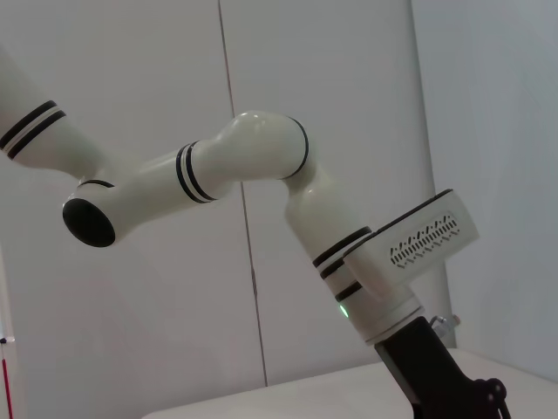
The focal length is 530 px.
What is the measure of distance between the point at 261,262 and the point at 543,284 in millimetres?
464

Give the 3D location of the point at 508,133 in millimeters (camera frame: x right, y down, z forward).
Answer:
(344, -118, 818)

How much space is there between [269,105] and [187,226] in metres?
0.265

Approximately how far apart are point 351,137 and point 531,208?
0.350 meters

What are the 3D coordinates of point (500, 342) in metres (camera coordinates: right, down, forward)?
(0.373, 0.229, 0.925)

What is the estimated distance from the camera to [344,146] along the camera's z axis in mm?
1006

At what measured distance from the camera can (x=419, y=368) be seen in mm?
448

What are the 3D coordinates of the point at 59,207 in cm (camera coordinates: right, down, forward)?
(-37.0, -0.5, 87.5)

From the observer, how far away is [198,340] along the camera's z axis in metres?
0.943

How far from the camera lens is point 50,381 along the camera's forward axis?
876mm

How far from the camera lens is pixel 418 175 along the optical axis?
1054 mm

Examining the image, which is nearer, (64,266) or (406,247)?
(406,247)

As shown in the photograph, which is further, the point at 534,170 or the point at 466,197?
the point at 466,197

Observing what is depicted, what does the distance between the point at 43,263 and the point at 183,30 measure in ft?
1.490

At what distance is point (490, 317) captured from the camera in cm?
94.2

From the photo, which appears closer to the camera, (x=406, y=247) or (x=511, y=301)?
(x=406, y=247)

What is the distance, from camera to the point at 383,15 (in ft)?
3.316

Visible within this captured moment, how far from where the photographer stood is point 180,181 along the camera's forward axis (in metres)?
0.487

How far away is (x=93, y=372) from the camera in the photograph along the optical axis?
2.935 feet

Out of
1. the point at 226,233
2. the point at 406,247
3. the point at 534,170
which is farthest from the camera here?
the point at 226,233

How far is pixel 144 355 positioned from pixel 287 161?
59.5 centimetres

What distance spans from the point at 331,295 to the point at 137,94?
1.659 feet

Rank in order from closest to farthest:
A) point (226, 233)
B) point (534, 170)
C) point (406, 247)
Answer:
1. point (406, 247)
2. point (534, 170)
3. point (226, 233)
